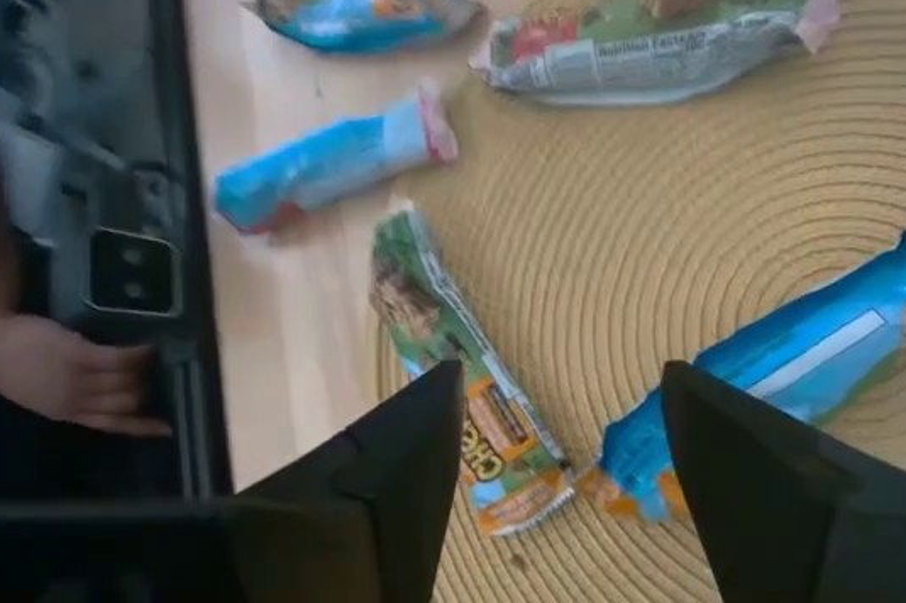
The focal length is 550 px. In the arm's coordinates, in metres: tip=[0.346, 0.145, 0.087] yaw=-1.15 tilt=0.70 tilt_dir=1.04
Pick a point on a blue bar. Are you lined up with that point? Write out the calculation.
Blue bar: pixel (812, 359)
Where the gripper would land if lowered vertically: (647, 393)
Offset right in the picture ≈ 0.045 m
Offset up in the picture ≈ 0.008 m
Picture right, in the arm's axes = (cos(yaw), sin(yaw)) = (cos(-1.15), sin(-1.15)) = (0.408, -0.913)
Picture up, in the arm's axes = (-sin(yaw), cos(yaw)) = (0.913, 0.408)
Move = offset right × picture right + offset up × picture up = 0.045 × (0.408, -0.913) + 0.008 × (0.913, 0.408) = (0.026, -0.038) m
New position = tip + move = (0.346, 0.145) + (0.026, -0.038) = (0.372, 0.107) m
Distance to move = √(0.026² + (-0.038)²) = 0.046 m
Lined up (within 0.02 m)? 0.046 ≥ 0.02, so no
